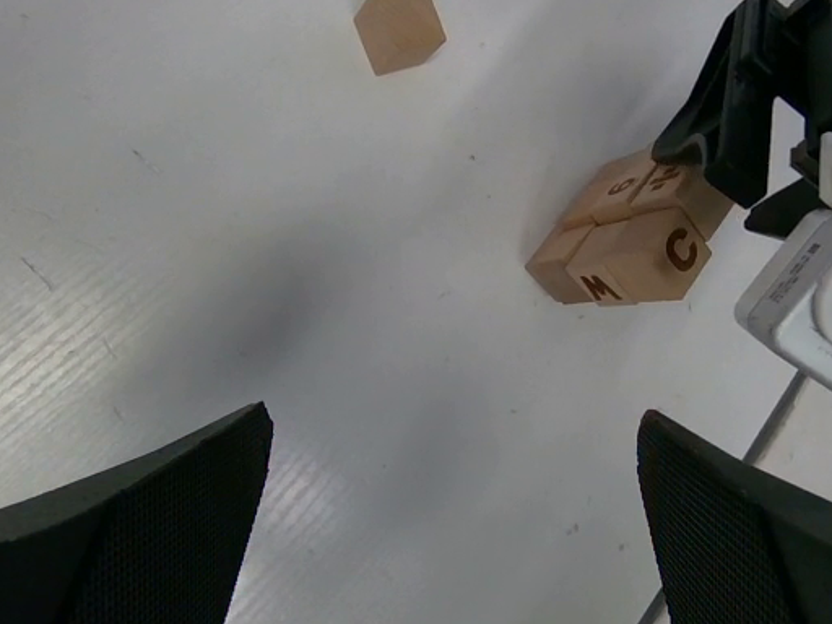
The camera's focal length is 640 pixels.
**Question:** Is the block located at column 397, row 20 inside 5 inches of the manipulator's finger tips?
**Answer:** No.

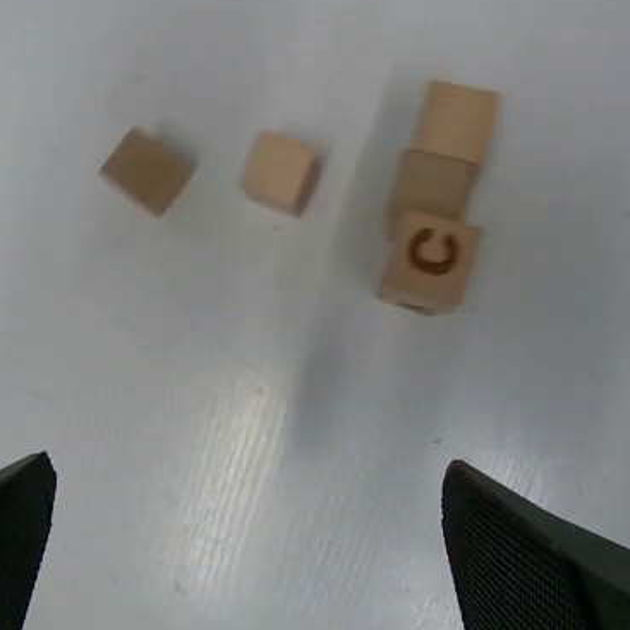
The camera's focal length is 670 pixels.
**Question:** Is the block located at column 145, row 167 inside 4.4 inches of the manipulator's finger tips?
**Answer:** No.

